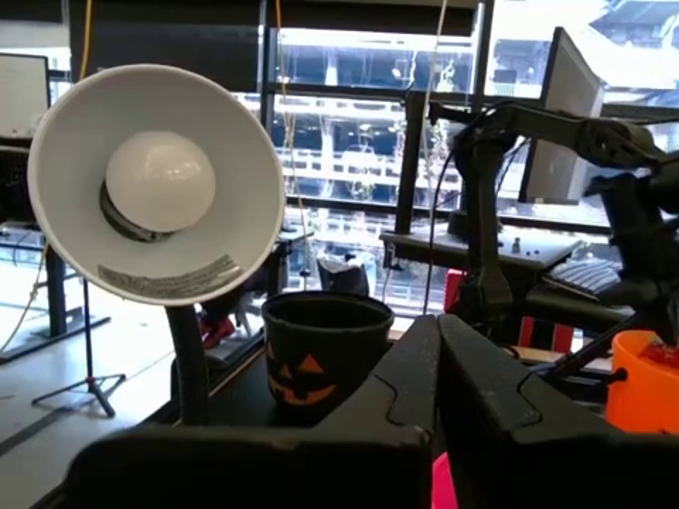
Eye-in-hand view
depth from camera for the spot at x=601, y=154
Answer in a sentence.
In this image, the depth of the spot at x=601, y=154 is roughly 522 mm.

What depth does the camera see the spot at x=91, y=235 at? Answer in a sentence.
The spot at x=91, y=235 has a depth from the camera of 268 mm.

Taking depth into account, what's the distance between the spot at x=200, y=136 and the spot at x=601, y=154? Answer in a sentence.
The spot at x=200, y=136 and the spot at x=601, y=154 sit about 466 mm from each other.

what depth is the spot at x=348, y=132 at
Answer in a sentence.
From the viewpoint of this photo, the spot at x=348, y=132 is 3305 mm away.

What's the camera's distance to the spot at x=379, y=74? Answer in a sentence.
Seen from the camera, the spot at x=379, y=74 lies at a depth of 3173 mm.

